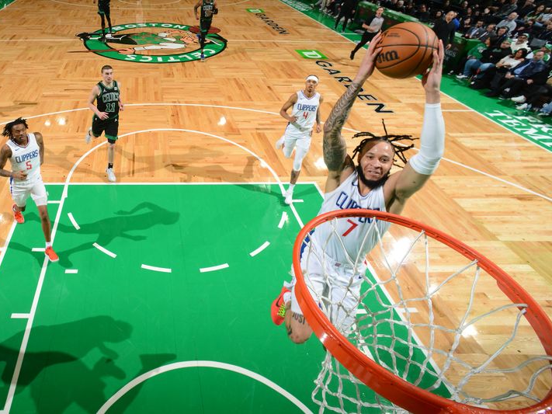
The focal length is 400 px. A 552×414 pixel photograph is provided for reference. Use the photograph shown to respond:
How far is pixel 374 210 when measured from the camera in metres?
3.04

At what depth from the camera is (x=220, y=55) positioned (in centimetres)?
1276

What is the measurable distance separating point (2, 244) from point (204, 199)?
2.72 meters

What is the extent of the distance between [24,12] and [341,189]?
17736mm

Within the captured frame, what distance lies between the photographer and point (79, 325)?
4.13 m

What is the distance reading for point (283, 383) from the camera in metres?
3.83

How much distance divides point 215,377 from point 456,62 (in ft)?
43.8

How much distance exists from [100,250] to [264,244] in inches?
83.4

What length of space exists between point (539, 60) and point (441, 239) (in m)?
11.0

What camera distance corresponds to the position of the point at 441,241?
3.01 meters

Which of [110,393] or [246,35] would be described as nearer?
[110,393]

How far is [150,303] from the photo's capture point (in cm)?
446

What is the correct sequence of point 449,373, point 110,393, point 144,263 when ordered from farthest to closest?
point 144,263 > point 449,373 > point 110,393

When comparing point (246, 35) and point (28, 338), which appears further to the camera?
point (246, 35)

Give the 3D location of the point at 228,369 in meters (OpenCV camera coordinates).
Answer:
(-0.46, 1.57, 3.88)

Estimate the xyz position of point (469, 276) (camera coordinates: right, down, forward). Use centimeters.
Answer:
(260, 94, 546)

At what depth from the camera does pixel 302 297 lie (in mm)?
2432

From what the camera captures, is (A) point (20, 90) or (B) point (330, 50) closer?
(A) point (20, 90)

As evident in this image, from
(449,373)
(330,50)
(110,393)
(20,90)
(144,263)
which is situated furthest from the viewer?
(330,50)

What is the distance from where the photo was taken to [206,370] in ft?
12.6

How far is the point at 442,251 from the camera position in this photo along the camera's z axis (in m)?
5.79

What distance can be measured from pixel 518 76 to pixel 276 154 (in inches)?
329

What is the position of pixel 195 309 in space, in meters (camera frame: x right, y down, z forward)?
(-0.90, 1.14, 4.46)
